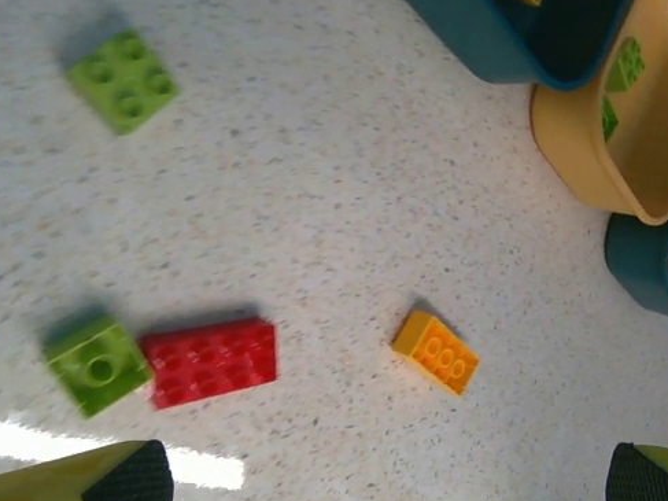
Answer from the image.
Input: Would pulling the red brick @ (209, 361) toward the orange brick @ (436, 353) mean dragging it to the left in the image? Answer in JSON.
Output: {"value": "no"}
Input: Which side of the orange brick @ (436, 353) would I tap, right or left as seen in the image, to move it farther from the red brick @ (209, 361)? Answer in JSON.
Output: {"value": "left"}
